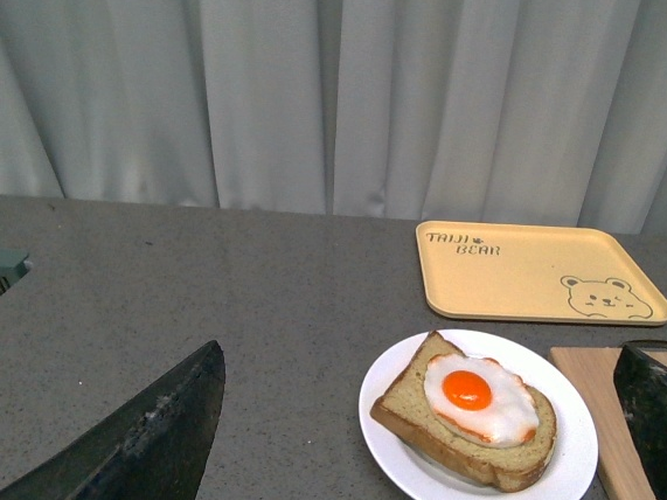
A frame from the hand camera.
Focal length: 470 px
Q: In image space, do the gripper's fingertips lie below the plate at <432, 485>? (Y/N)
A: N.
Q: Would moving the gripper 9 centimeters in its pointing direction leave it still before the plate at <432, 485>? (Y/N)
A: Y.
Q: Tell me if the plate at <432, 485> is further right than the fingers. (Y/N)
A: Y.
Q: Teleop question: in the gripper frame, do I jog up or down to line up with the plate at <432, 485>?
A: Down.
